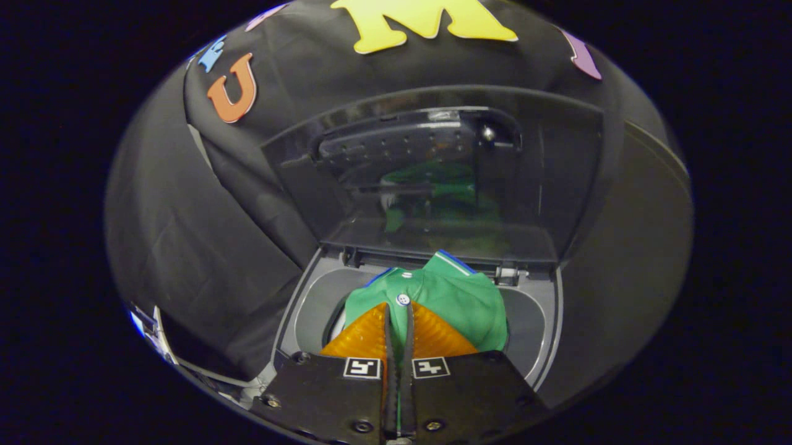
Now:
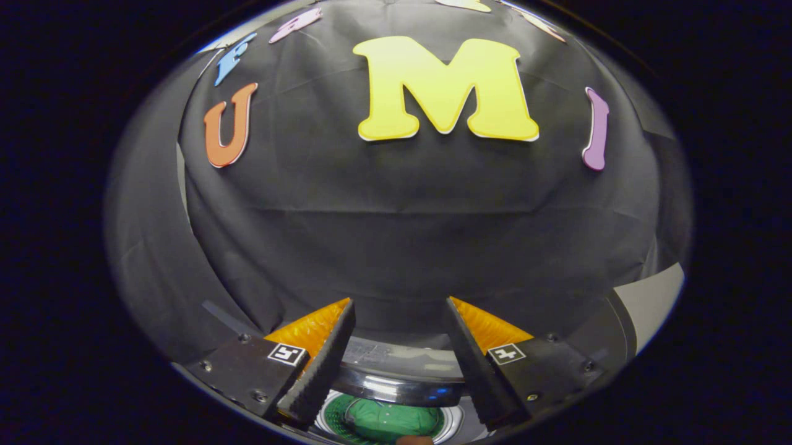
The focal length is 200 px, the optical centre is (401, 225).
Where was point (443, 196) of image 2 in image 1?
[442, 84]
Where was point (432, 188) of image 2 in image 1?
[432, 79]
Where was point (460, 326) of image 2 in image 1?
on the gripper
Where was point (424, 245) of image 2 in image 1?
hidden
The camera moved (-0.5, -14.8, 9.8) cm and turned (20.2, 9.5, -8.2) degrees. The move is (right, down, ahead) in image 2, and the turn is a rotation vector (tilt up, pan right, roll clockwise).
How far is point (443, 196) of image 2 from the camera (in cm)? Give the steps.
Same point in image 1: (442, 84)
Lens distortion: too large to triangulate
Estimated depth: about 32.3 cm
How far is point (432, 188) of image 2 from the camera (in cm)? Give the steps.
Same point in image 1: (432, 79)
Lens distortion: too large to triangulate
Estimated depth: about 31.9 cm
